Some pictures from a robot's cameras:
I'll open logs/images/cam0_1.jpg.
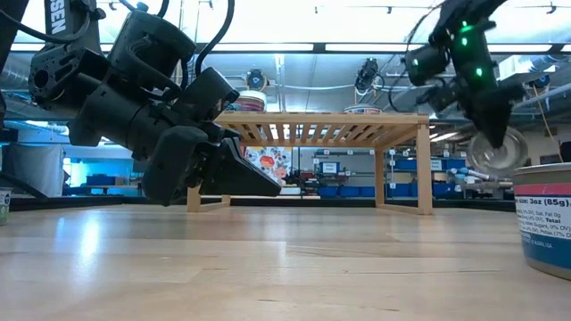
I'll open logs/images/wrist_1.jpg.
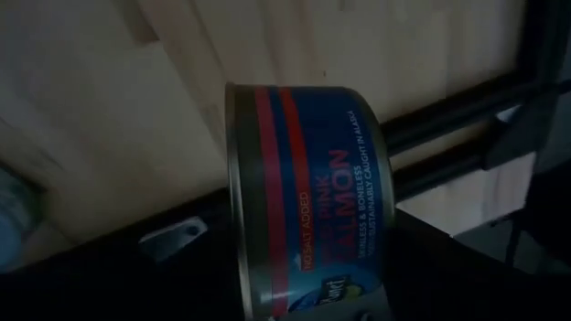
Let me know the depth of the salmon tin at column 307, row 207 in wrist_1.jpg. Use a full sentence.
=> The image puts the salmon tin at column 307, row 207 in wrist_1.jpg at a depth of 7cm.
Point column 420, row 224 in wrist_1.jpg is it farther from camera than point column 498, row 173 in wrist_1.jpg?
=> nope
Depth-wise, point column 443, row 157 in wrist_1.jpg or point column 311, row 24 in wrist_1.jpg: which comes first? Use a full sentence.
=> Looking at point column 443, row 157 in wrist_1.jpg and point column 311, row 24 in wrist_1.jpg, the camera sits closer to point column 311, row 24 in wrist_1.jpg.
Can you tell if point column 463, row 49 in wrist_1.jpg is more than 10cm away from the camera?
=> yep
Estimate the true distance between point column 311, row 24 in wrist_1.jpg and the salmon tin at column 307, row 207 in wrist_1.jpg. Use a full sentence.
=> Taking depth into account, point column 311, row 24 in wrist_1.jpg and the salmon tin at column 307, row 207 in wrist_1.jpg are 15cm apart.
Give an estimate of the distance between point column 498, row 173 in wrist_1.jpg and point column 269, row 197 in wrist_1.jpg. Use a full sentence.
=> Point column 498, row 173 in wrist_1.jpg and point column 269, row 197 in wrist_1.jpg sit about 30cm from each other.
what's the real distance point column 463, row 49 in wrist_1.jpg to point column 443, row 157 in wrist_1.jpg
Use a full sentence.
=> The estimated distance from point column 443, row 157 in wrist_1.jpg to point column 463, row 49 in wrist_1.jpg is 9cm.
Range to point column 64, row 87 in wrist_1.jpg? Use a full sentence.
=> From the lens, point column 64, row 87 in wrist_1.jpg is about 17cm away.
